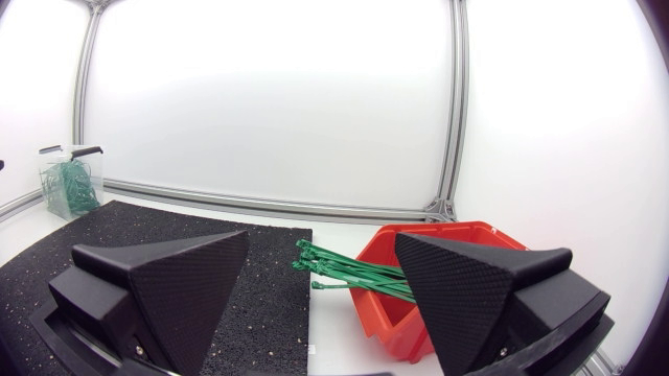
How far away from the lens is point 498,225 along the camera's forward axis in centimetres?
40.9

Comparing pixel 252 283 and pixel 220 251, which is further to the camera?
pixel 252 283

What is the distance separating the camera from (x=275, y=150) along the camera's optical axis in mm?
618

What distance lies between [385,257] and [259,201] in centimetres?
39.7

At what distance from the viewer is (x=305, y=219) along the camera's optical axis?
0.608 meters

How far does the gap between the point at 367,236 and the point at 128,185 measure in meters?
0.752

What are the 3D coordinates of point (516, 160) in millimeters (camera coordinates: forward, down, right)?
(365, -32, 388)

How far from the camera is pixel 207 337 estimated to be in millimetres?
62

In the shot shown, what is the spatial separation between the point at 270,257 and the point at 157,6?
2.830 feet

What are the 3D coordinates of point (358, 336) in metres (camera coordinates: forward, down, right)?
(0.248, 0.203, 0.042)

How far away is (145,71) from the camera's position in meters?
0.546

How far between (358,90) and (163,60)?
0.600 metres

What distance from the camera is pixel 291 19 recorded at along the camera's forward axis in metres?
0.539

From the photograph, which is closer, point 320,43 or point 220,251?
point 220,251

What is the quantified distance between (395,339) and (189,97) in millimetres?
713

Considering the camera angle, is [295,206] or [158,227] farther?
[295,206]

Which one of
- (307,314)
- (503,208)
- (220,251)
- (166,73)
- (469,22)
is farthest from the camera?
(166,73)

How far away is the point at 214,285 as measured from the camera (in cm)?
7.0

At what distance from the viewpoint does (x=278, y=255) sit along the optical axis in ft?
1.336

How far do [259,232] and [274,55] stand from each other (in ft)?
1.461

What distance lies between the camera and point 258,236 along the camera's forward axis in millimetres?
467

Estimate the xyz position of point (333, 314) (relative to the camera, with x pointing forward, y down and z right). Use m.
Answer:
(0.286, 0.190, 0.013)

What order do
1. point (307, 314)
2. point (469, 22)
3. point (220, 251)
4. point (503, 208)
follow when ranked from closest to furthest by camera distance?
1. point (220, 251)
2. point (307, 314)
3. point (503, 208)
4. point (469, 22)
